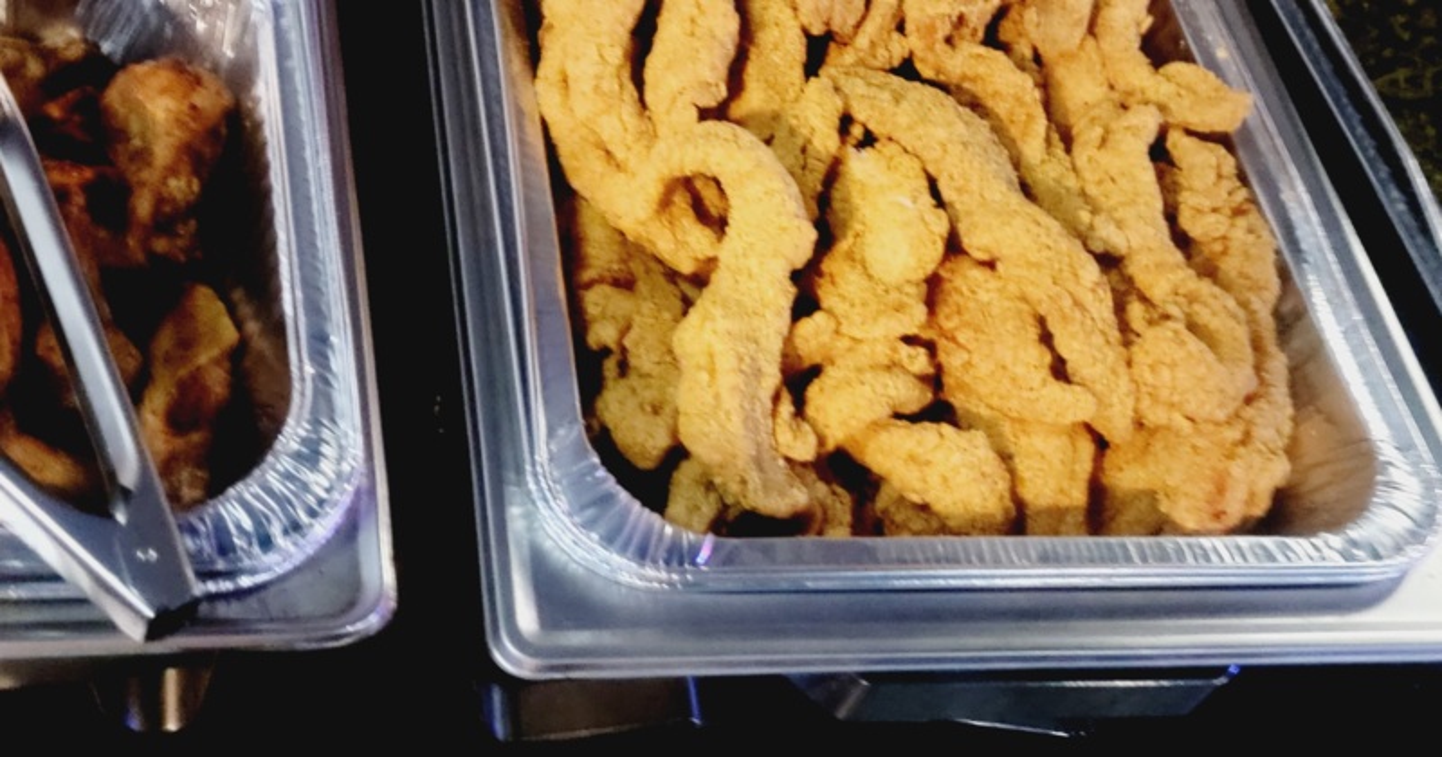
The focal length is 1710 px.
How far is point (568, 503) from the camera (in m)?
0.55
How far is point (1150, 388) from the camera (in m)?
0.61
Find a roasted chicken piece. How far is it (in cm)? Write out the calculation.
Location: (188, 392)
Endpoints: (173, 505), (200, 285)
Span in pixels = √((200 - 173)² + (505 - 285)²) = 222 px
True span ≈ 7.1 cm
Depth = focal length × true span / span in pixels = 1710 × 7.1 / 222 = 54.7 cm
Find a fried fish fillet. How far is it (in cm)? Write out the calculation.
Location: (1264, 424)
Endpoints: (1195, 532), (1224, 150)
Span in pixels = √((1224 - 1195)² + (532 - 150)²) = 383 px
True span ≈ 13.9 cm
Depth = focal length × true span / span in pixels = 1710 × 13.9 / 383 = 62.1 cm
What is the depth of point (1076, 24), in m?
0.71
